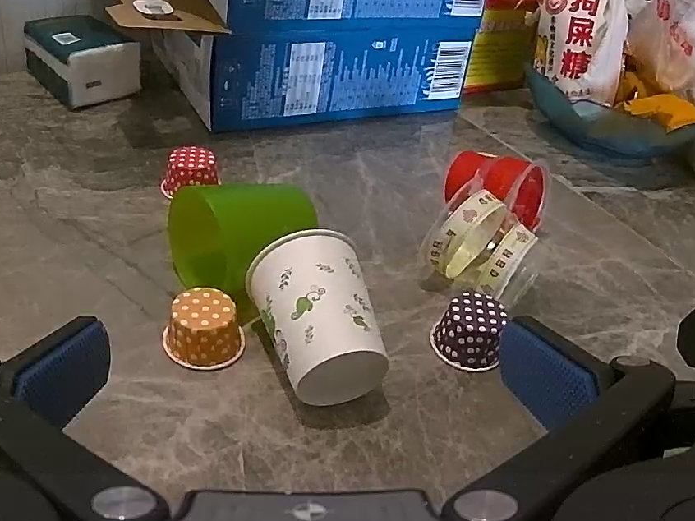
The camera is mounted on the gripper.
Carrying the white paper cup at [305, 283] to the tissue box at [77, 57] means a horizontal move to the left in the frame.
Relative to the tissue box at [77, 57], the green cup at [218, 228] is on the right in the image.
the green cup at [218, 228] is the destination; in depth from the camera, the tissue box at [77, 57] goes closer
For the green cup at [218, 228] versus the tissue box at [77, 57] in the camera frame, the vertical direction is down.
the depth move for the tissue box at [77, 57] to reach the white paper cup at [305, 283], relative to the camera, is closer
